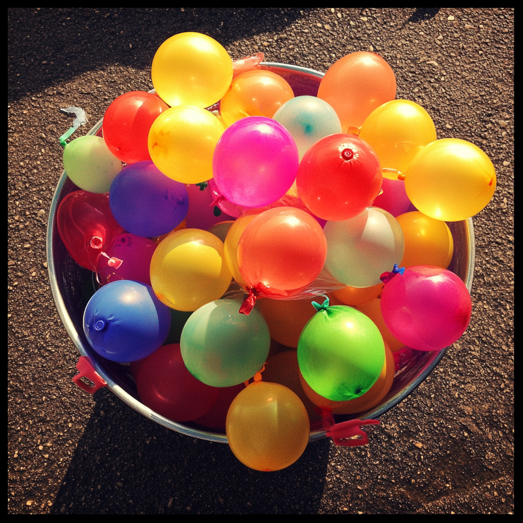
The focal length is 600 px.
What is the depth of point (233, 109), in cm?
65.9
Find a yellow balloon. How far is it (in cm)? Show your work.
Location: (450, 180)
Opposite edges: (405, 184), (495, 175)
Apparent size = √((495 − 405)² + (184 − 175)²) = 90 px
Actual size ≈ 8.8 cm
Depth = focal length × actual size / apparent size = 600 × 8.8 / 90 = 58.7 cm
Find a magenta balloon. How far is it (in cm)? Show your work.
Location: (427, 307)
Opposite edges: (382, 296), (470, 317)
Apparent size = √((470 − 382)² + (317 − 296)²) = 90 px
Actual size ≈ 8.5 cm
Depth = focal length × actual size / apparent size = 600 × 8.5 / 90 = 56.7 cm
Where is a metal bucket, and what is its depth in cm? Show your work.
Location: (122, 376)
Opposite edges: (53, 298), (471, 288)
Apparent size = √((471 − 53)² + (298 − 288)²) = 418 px
Actual size ≈ 45.4 cm
Depth = focal length × actual size / apparent size = 600 × 45.4 / 418 = 65.2 cm
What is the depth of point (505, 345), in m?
0.849
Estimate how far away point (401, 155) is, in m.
0.617
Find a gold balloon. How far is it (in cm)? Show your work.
Location: (267, 426)
Opposite edges: (261, 381), (272, 470)
Apparent size = √((272 − 261)² + (470 − 381)²) = 90 px
Actual size ≈ 8.5 cm
Depth = focal length × actual size / apparent size = 600 × 8.5 / 90 = 56.7 cm
